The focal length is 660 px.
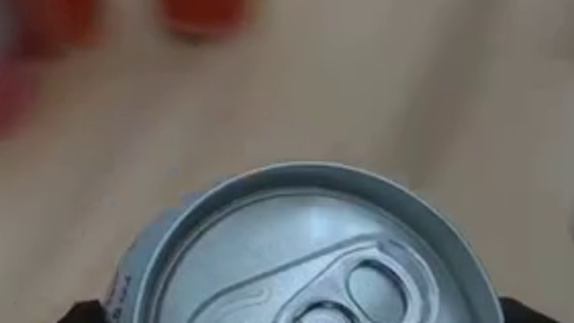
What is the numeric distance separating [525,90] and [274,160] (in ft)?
0.473

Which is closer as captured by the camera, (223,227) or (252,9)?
(223,227)

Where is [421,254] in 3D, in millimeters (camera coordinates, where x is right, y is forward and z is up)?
(20, 99, -14)

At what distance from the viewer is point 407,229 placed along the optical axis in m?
0.101

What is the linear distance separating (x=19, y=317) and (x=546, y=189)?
0.268m

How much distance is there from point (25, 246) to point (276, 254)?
0.248 metres

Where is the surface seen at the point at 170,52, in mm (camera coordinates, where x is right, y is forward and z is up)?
(-65, 369, 60)

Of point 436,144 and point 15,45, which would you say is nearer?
point 15,45

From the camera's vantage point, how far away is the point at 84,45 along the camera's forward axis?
14.03 inches

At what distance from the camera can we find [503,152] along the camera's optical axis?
1.175 ft

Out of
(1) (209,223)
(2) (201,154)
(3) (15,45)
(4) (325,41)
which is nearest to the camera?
(1) (209,223)

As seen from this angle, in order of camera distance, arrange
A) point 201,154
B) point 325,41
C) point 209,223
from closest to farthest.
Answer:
point 209,223
point 201,154
point 325,41

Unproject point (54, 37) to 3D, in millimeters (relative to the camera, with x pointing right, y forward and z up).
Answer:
(-119, 333, 63)

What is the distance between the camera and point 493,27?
1.302 feet

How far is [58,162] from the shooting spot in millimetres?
331

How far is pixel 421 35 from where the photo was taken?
39.0cm

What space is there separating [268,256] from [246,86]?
0.274 m

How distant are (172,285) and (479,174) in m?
0.282

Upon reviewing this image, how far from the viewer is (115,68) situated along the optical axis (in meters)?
0.361

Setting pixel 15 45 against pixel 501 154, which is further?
pixel 501 154

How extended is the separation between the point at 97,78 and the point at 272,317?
0.954 feet

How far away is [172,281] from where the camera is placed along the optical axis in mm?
92

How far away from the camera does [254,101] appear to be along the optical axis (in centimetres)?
35.9
